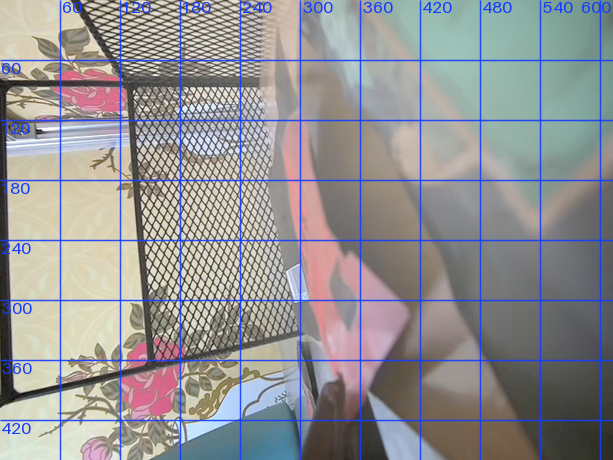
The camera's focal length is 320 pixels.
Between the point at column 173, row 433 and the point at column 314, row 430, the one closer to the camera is the point at column 314, row 430.
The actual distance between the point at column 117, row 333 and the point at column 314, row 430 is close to 670 millimeters.
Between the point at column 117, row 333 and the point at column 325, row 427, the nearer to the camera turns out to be the point at column 325, row 427.
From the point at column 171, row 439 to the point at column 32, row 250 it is 400 millimeters.
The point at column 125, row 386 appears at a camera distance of 629 millimeters.
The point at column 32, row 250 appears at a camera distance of 627 millimeters.
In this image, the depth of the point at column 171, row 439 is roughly 632 millimeters.
